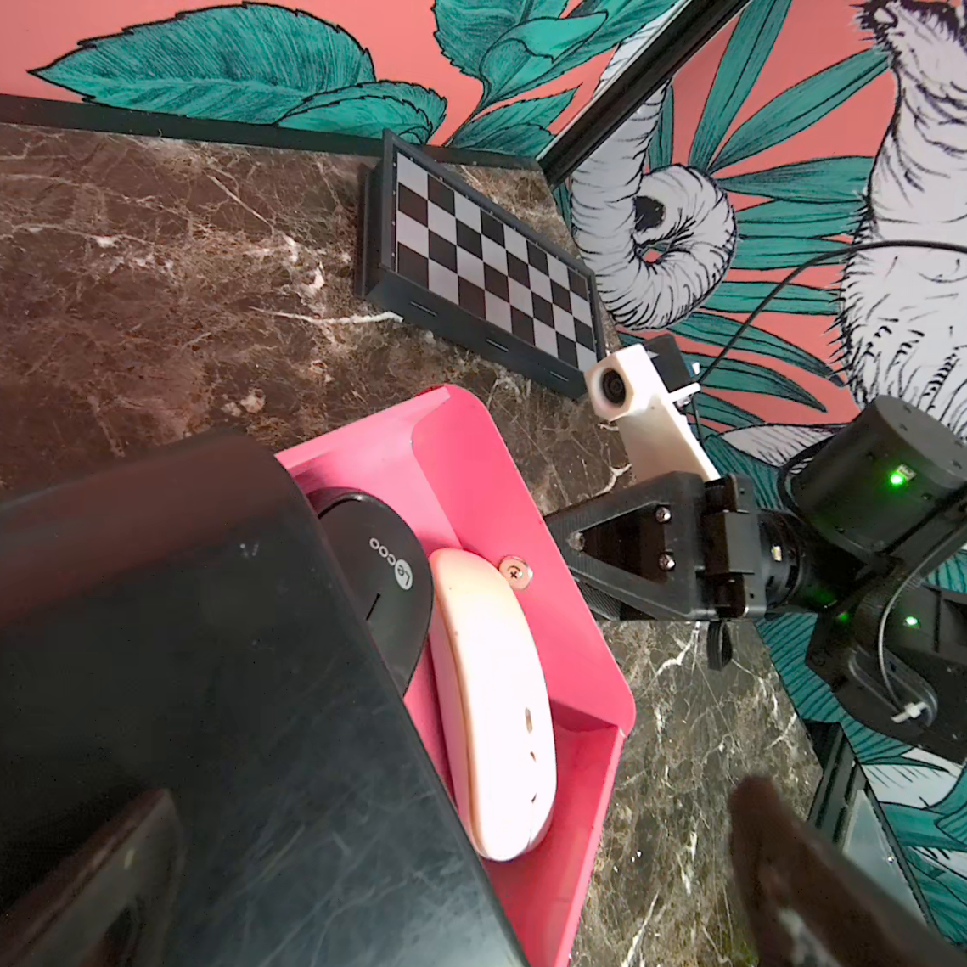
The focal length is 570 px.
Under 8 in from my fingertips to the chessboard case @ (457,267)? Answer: no
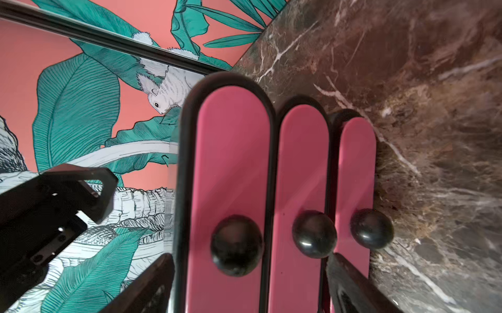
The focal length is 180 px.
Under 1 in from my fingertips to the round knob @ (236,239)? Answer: yes
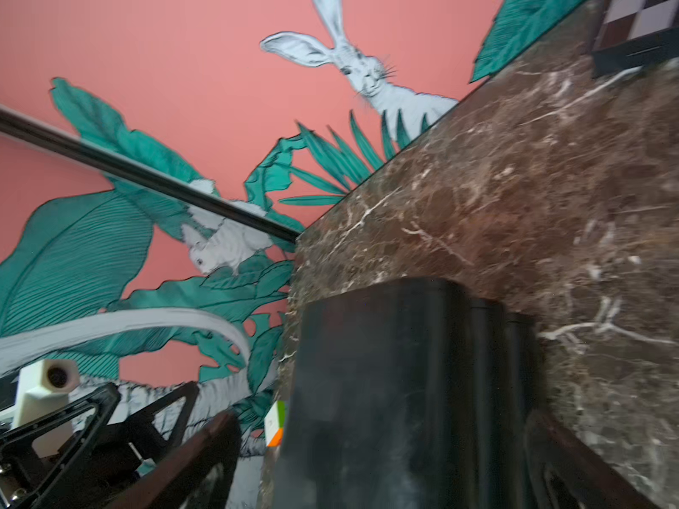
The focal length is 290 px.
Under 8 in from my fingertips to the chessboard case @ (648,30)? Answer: no
